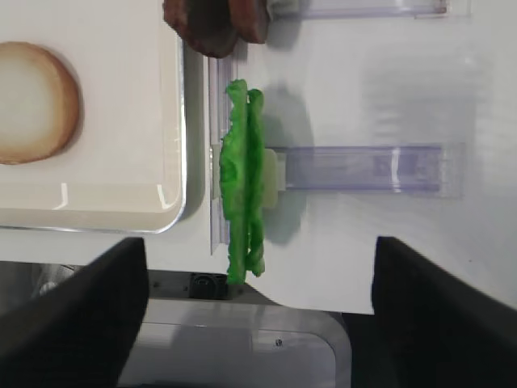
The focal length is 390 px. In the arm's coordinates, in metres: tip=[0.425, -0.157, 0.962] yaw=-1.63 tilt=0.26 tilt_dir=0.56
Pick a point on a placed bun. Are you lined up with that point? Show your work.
Placed bun: pixel (38, 89)
Going straight down, the gripper lands at: (294, 175)
Error right in the picture ≈ -0.195 m
Error up in the picture ≈ 0.063 m
Picture right, in the arm's axes = (cos(yaw), sin(yaw)) = (cos(-1.63), sin(-1.63)) = (-0.059, -0.998)
Picture up, in the arm's axes = (-sin(yaw), cos(yaw)) = (0.998, -0.059)
Move = error right × picture right + error up × picture up = -0.195 × (-0.059, -0.998) + 0.063 × (0.998, -0.059) = (0.074, 0.191) m
Goal = tip + move = (0.425, -0.157) + (0.074, 0.191) = (0.499, 0.034) m
Length of the move = √(0.074² + 0.191²) = 0.205 m
Lined up (within 0.02 m)? 0.205 ≥ 0.02, so no
